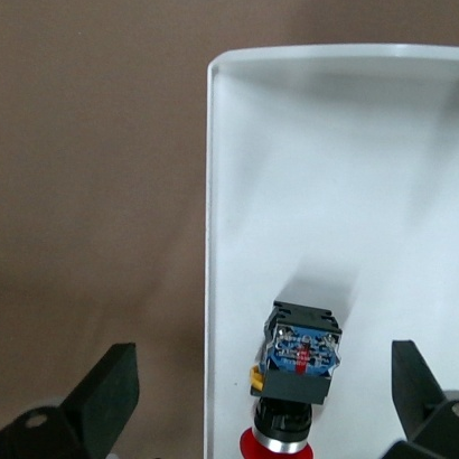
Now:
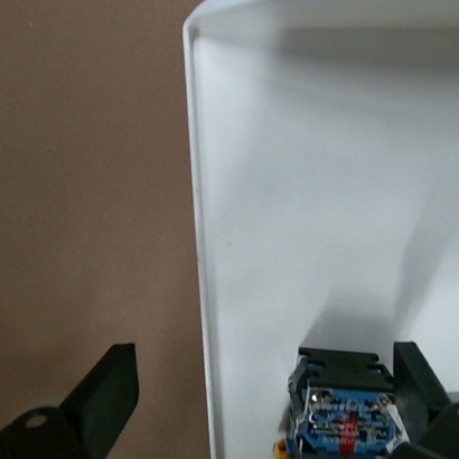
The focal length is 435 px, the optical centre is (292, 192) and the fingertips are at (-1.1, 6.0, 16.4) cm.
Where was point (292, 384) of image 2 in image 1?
[266, 325]
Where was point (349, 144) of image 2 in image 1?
[324, 157]
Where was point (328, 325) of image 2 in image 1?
[296, 286]
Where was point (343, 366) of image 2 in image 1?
[303, 314]
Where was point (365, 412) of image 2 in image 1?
[315, 344]
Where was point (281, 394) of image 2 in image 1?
[259, 334]
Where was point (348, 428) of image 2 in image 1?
[302, 355]
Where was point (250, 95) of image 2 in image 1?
[254, 117]
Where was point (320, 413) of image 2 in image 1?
[283, 342]
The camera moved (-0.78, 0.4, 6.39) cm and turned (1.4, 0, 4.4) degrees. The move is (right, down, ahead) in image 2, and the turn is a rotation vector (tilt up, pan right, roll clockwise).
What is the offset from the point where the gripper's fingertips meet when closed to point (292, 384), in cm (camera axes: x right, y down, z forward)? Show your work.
Same point in image 1: (266, 325)
Lens distortion: small
Without the rotation = (266, 325) rotated by (-1.4, 0, -4.4) degrees = (277, 338)
Disparity in y = 338 - 384 = -46 px
Pixels from centre = 338 - 192 = 146 px
Depth = (focal length * move down - pixels from centre * move ahead) / disparity = (435 * 0.4 - 146 * 6.39) / (-46) = (174 - 932.94) / (-46) = -758.94 / (-46) = 16.5 cm
Right of the camera = (x - centre x) * depth / focal length = (292 - 292) * 16.5 / 435 = 0.0 cm
Down from the camera = (y - centre y) * depth / focal length = (384 - 192) * 16.5 / 435 = 7.3 cm
From the fingertips = (right, down, depth) - fingertips = (0.0, 7.3, 16.5) - (-1.1, 6.0, 16.4) = (1.1, 1.3, 0.1) cm
Between the fingers? maybe
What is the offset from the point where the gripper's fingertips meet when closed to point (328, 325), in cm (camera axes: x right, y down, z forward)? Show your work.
Same point in image 1: (296, 286)
Lens distortion: small
Without the rotation = (296, 286) rotated by (-1.4, 0, -4.4) degrees = (304, 297)
Disparity in y = 297 - 325 = -28 px
Pixels from centre = 297 - 192 = 105 px
Depth = (focal length * move down - pixels from centre * move ahead) / disparity = (435 * 0.4 - 105 * 6.39) / (-28) = (174 - 670.95) / (-28) = -496.95 / (-28) = 17.7 cm
Right of the camera = (x - centre x) * depth / focal length = (328 - 292) * 17.7 / 435 = 1.5 cm
Down from the camera = (y - centre y) * depth / focal length = (325 - 192) * 17.7 / 435 = 5.4 cm
From the fingertips = (right, down, depth) - fingertips = (1.5, 5.4, 17.7) - (-1.1, 6.0, 16.4) = (2.6, -0.6, 1.3) cm
Between the fingers? maybe
